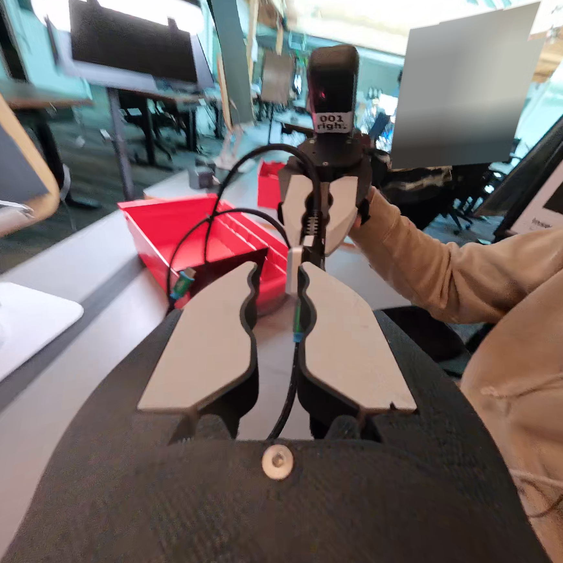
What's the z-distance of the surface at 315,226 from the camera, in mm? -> 246 millimetres
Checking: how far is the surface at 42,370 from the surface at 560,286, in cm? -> 64.7 centimetres
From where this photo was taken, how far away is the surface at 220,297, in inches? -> 3.9 inches
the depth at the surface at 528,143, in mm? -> 3991 millimetres
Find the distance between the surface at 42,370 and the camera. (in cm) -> 32.9 centimetres
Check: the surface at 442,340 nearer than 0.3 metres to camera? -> no
